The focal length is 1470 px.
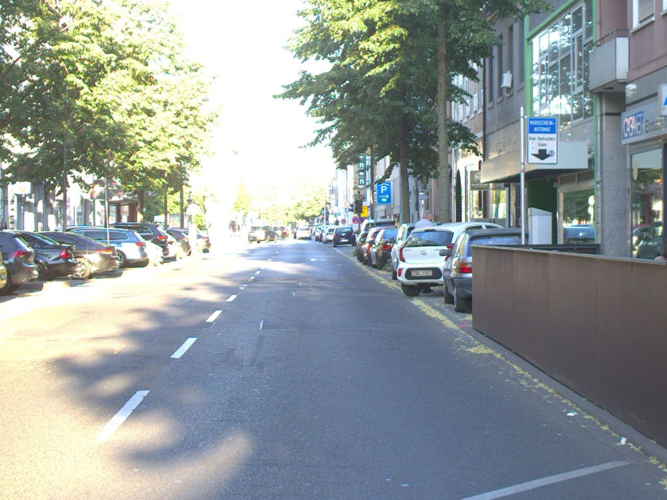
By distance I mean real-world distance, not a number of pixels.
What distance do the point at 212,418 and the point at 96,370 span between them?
12.8ft

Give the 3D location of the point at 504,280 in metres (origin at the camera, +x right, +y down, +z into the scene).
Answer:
(2.23, 0.40, 19.25)

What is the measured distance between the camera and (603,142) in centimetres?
3392

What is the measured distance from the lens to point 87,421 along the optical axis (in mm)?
10917

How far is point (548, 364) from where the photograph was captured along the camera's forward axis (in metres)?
15.5

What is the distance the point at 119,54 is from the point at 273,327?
15.7m

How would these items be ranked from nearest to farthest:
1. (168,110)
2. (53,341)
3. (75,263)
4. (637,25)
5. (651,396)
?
(651,396)
(53,341)
(637,25)
(75,263)
(168,110)

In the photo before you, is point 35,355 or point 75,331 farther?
point 75,331

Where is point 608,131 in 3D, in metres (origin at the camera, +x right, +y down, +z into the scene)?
(6.19, -2.64, 33.18)

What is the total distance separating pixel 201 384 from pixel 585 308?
140 inches

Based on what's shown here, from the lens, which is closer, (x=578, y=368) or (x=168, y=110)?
(x=578, y=368)

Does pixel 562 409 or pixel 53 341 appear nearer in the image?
pixel 562 409

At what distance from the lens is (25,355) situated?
16856mm

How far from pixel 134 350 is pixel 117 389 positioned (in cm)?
391

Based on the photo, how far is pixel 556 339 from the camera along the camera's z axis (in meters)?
14.9

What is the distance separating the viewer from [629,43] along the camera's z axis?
30.1 metres

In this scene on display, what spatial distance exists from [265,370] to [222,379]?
104cm

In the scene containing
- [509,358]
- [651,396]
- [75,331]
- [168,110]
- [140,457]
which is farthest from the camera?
[168,110]

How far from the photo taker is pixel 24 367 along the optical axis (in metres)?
15.4

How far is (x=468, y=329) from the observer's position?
69.8ft

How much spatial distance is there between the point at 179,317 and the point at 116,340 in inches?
169

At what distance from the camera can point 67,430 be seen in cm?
1051

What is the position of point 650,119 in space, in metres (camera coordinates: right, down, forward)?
(6.17, -2.52, 28.69)
